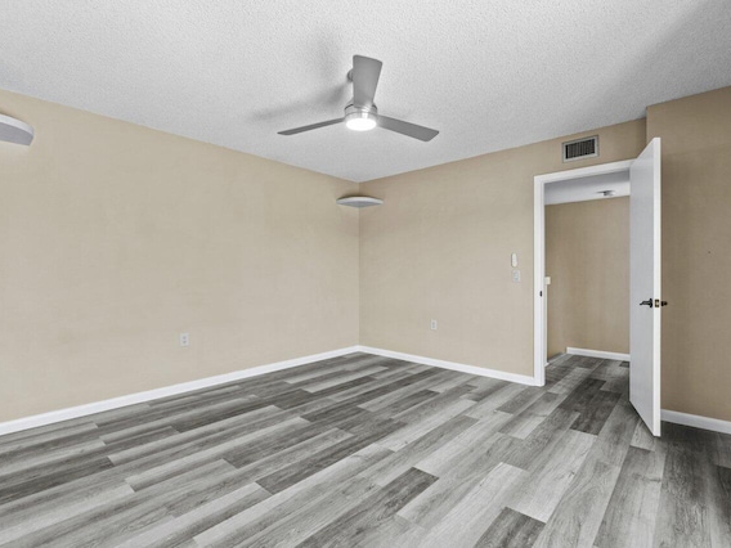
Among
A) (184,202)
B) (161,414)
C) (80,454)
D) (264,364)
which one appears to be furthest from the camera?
(264,364)

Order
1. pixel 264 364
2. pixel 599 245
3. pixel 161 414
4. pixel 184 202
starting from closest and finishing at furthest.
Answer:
pixel 161 414 → pixel 184 202 → pixel 264 364 → pixel 599 245

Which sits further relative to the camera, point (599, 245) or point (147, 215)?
point (599, 245)

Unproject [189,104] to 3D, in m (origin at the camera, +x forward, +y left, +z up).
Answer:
(2.92, 1.45, 1.39)

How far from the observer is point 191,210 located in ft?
12.1

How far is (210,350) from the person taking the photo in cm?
383

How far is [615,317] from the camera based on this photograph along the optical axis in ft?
17.2

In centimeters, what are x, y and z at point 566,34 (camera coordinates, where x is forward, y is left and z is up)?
(212, -117, 139)

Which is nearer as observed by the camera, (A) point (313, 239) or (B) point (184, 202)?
(B) point (184, 202)

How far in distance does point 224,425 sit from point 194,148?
2.74m

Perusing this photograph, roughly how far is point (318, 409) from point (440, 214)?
2863 millimetres

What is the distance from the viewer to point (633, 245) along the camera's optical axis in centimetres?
317

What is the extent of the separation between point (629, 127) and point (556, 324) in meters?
3.14

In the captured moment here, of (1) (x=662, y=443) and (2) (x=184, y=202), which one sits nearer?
(1) (x=662, y=443)

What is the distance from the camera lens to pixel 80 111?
9.76 feet

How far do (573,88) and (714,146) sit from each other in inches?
46.6

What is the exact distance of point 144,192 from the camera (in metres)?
3.36

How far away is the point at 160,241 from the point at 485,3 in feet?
10.7

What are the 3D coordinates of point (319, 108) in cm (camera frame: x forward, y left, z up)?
(300, 39, 138)

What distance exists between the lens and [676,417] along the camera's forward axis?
2.94 metres

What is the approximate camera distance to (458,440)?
2593 mm

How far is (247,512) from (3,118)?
2933 mm

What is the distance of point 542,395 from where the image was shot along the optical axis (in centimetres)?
357
